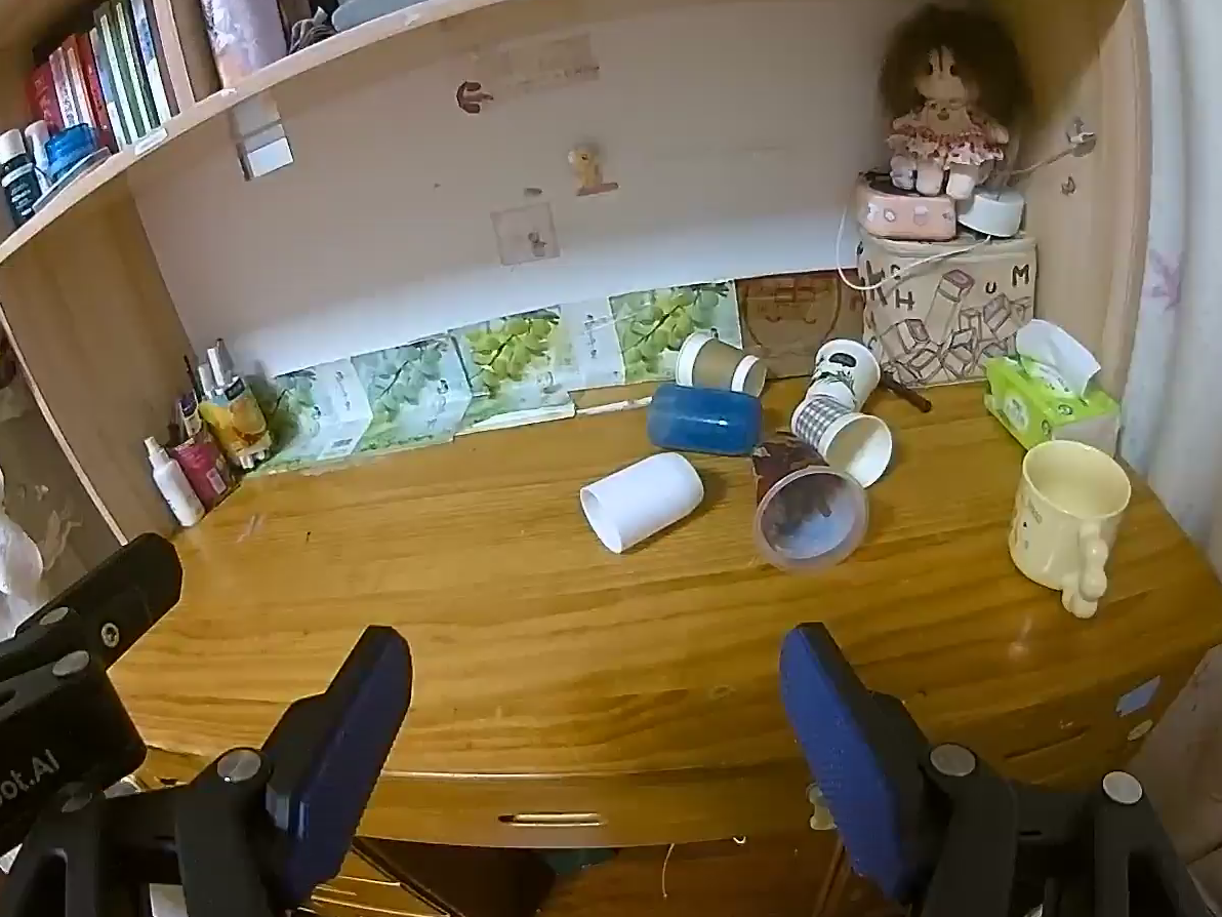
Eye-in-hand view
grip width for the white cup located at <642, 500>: 0.06 m
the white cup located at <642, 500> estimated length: 0.10 m
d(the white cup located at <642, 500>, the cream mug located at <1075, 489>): 0.36 m
